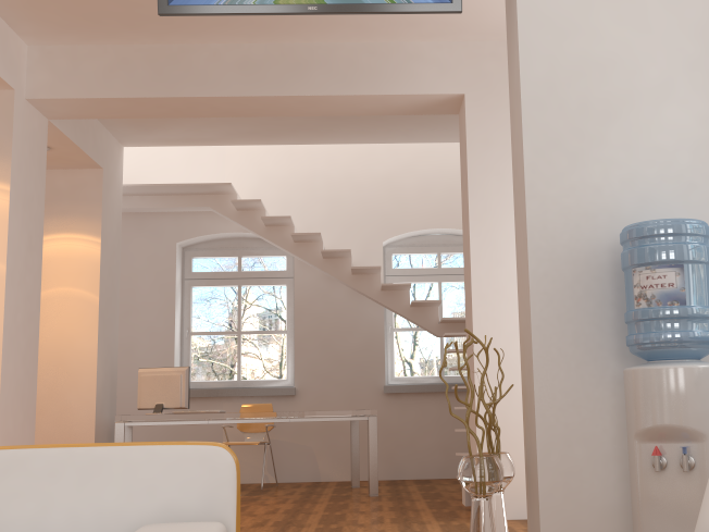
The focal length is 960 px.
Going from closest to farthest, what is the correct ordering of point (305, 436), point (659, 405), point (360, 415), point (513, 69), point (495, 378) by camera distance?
1. point (659, 405)
2. point (513, 69)
3. point (495, 378)
4. point (360, 415)
5. point (305, 436)

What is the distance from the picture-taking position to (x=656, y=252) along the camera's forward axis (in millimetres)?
3846

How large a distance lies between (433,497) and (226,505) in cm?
546

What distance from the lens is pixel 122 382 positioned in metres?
10.6

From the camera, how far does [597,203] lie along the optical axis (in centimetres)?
431

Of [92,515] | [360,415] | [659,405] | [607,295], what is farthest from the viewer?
[360,415]

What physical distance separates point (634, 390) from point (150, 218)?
25.8 feet

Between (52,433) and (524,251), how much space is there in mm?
5691

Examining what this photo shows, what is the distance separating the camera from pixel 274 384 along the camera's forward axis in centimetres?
1091

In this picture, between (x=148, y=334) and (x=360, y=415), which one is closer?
(x=360, y=415)

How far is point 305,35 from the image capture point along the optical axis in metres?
6.87

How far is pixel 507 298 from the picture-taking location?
671 cm

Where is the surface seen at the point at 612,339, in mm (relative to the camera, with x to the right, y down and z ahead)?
(1140, 326, 4215)

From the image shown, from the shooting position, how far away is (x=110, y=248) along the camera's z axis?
9.21 meters

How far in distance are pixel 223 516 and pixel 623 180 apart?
238cm

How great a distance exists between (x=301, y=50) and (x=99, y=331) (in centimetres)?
340

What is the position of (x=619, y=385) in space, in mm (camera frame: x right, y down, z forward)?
(1160, 524, 4186)

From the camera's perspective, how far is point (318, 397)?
10.6 metres

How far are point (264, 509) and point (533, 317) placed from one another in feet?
13.3

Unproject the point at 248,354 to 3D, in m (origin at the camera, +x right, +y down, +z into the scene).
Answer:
(-1.38, 1.15, 12.73)

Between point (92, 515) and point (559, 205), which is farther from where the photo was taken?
point (559, 205)

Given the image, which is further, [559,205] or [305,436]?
[305,436]

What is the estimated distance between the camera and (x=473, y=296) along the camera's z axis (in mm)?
6715
